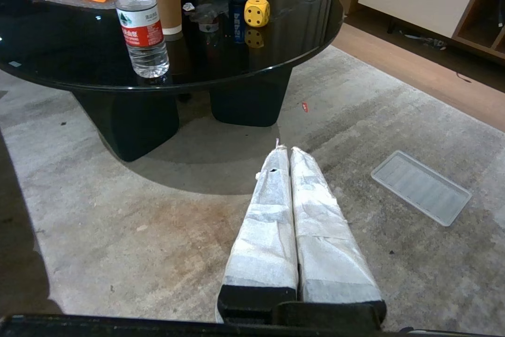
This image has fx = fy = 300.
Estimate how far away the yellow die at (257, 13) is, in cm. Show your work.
Physical span ≈ 5.7 cm
Edge pixels: (244, 13), (269, 13)
Apparent span = 269 - 244 = 25 px
Distance = focal length * physical span / apparent span = 300 * 5.7 / 25 = 68.4 cm
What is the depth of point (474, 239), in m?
0.836
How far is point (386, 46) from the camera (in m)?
1.620
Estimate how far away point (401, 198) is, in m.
0.924
